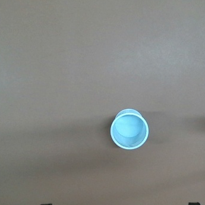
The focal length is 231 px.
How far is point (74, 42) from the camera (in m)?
0.605
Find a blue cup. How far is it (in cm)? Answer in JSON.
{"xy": [129, 129], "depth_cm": 63.5}
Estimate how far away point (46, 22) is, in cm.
59.5
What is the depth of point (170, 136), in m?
0.651
